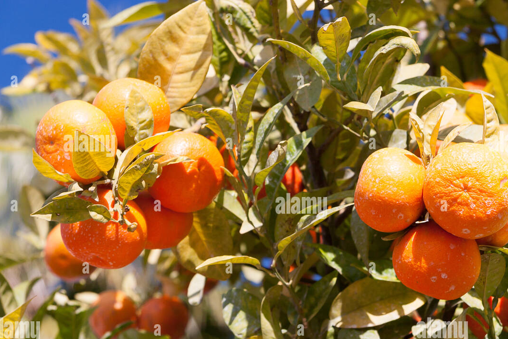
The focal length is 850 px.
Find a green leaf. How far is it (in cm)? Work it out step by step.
Position in the image: (248, 102)
Endpoints: (242, 163), (272, 57)
Apparent span = sqrt((272 - 242)^2 + (163 - 57)^2) = 110 px
Real span ≈ 8.6 cm
Distance from the camera = focal length * real span / apparent span = 850 * 8.6 / 110 = 66.5 cm
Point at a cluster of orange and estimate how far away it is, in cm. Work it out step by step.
Position in the image: (143, 210)
Endpoints: (121, 266), (132, 80)
Apparent span = sqrt((132 - 121)^2 + (266 - 80)^2) = 186 px
Real span ≈ 14.8 cm
Distance from the camera = focal length * real span / apparent span = 850 * 14.8 / 186 = 67.6 cm
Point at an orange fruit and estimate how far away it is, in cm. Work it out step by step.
Position in the image: (469, 190)
Endpoints: (447, 147), (493, 233)
Apparent span = sqrt((493 - 447)^2 + (233 - 147)^2) = 98 px
Real span ≈ 6.7 cm
Distance from the camera = focal length * real span / apparent span = 850 * 6.7 / 98 = 58.1 cm
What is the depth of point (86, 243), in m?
0.650
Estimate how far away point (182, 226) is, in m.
0.699
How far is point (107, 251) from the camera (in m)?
0.646
